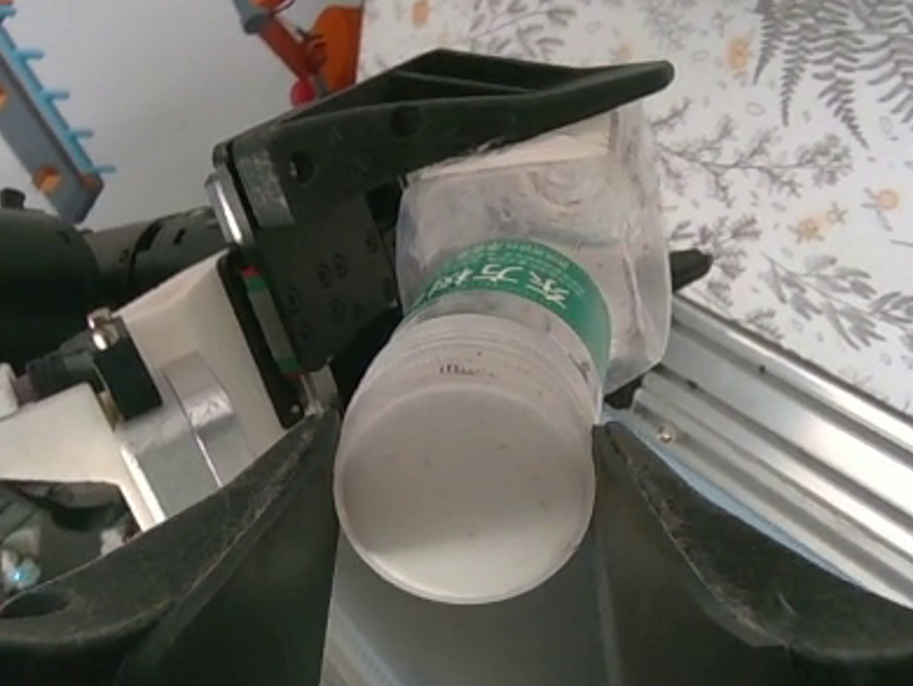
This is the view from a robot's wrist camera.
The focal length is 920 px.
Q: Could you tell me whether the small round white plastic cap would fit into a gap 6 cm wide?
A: Yes.
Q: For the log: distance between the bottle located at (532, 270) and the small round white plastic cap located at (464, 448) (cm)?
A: 4.9
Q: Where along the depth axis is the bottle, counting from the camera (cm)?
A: 17.1
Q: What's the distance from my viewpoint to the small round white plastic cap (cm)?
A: 13.2
